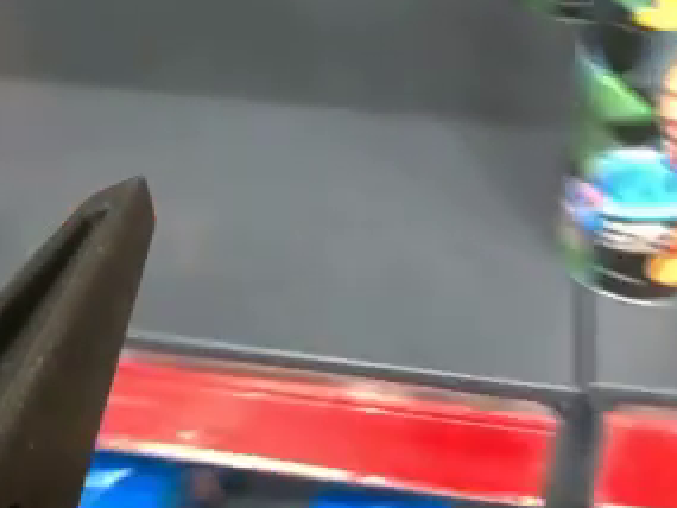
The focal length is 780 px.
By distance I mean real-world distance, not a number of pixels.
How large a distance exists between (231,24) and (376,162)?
130mm

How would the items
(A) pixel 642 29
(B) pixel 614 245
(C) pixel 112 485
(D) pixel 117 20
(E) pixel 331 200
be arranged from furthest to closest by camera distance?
(C) pixel 112 485 → (D) pixel 117 20 → (E) pixel 331 200 → (B) pixel 614 245 → (A) pixel 642 29

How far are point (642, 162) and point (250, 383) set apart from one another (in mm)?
160

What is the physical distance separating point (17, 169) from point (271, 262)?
131 millimetres

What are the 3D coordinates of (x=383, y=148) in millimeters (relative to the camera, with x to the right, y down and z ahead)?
(21, -49, 356)

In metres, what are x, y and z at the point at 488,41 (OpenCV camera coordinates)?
(0.079, -0.112, 0.400)

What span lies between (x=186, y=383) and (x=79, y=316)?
0.207 meters

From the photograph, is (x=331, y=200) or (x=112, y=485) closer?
(x=331, y=200)

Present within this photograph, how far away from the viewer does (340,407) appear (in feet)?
0.945

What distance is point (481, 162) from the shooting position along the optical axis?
346 millimetres

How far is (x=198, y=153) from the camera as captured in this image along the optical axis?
1.184ft

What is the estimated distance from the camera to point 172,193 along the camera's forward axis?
1.136ft

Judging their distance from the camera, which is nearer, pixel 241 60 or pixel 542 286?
pixel 542 286

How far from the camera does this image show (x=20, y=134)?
0.375m

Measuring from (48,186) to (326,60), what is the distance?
14.7 cm

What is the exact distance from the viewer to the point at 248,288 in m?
0.313

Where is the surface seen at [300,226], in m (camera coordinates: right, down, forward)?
(-0.015, -0.012, 0.330)

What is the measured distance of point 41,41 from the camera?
0.419 m

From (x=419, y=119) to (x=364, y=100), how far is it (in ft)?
0.097

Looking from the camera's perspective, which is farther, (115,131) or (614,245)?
(115,131)

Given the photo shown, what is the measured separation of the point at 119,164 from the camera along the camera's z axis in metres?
0.359

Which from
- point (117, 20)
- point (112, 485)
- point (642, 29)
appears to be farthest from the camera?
point (112, 485)

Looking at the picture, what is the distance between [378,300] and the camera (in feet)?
0.999
